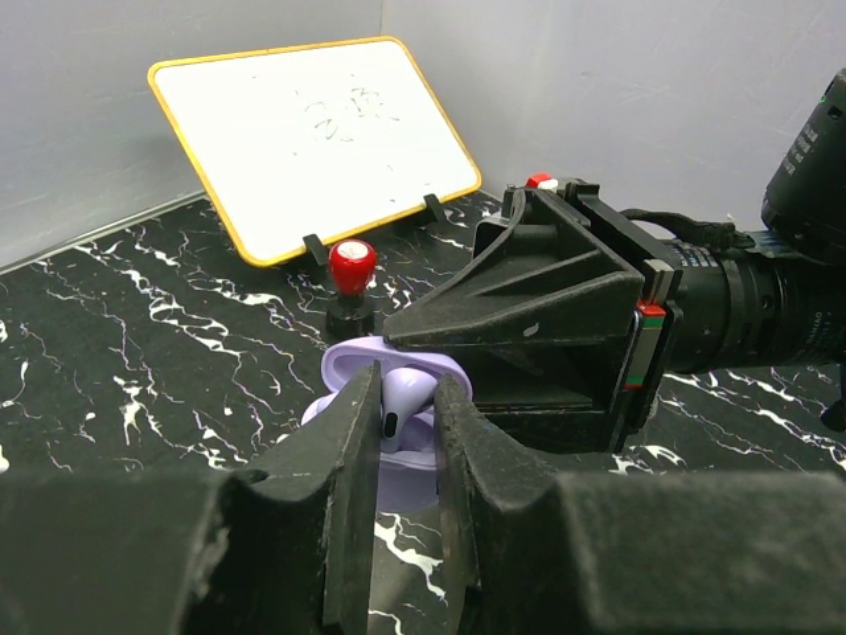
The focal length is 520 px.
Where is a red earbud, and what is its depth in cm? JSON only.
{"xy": [350, 257], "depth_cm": 38.5}
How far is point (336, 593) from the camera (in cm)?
7.0
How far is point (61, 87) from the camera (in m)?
0.446
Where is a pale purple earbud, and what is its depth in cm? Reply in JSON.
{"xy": [406, 386], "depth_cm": 13.8}
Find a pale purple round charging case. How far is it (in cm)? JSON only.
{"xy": [406, 470], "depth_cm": 14.3}
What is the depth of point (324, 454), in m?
0.087
